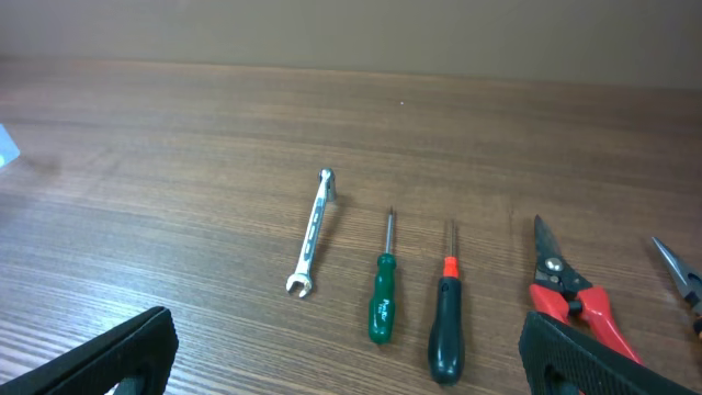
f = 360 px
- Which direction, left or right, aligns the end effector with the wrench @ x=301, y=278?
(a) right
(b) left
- b
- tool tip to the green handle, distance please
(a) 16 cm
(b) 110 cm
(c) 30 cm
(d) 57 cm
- a
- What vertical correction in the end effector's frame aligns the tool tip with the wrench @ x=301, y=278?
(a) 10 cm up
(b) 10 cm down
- b
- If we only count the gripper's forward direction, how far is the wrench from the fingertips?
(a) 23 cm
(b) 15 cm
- b
